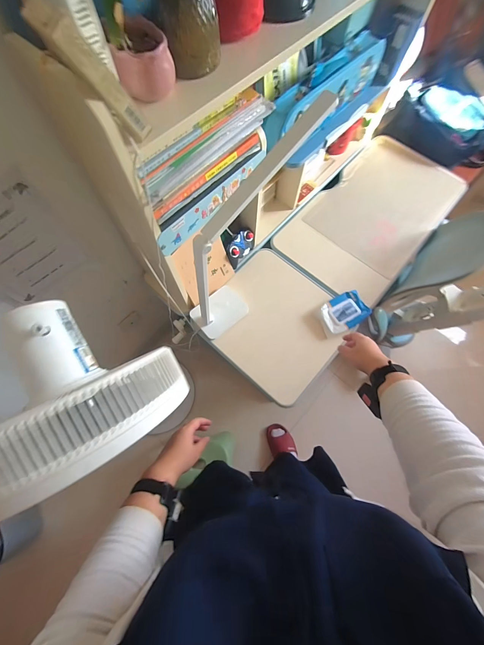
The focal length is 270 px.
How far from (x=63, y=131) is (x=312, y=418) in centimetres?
128.8

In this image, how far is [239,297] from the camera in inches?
34.64

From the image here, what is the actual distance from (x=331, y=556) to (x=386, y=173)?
1422 millimetres

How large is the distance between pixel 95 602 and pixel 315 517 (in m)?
0.263

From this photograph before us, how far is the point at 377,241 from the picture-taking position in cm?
107.4

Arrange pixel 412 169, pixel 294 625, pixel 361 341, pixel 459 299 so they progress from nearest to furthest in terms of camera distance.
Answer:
pixel 294 625 → pixel 361 341 → pixel 459 299 → pixel 412 169

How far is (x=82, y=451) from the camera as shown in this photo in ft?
1.014

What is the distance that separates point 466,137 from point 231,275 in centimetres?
113.8

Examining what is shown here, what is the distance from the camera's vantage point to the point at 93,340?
93.1cm

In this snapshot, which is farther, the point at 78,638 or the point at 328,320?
the point at 328,320

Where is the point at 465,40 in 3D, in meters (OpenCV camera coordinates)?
(1.016, -1.281, 1.213)

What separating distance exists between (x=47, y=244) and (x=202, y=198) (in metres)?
0.380

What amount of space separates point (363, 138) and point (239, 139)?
0.928m

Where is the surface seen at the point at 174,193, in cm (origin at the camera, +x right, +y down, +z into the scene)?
(-12.8, -24.5, 50.7)

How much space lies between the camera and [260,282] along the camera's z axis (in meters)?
0.875

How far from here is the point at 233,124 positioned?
501mm

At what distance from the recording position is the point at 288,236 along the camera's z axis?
40.45 inches

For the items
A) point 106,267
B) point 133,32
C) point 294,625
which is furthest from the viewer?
point 106,267

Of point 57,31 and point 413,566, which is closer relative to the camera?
point 413,566

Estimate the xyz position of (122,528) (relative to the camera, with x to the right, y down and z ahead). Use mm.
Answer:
(-168, 290, 376)

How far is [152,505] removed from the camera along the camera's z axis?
1.374 ft

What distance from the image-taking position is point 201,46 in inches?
16.27

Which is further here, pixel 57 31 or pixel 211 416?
pixel 211 416
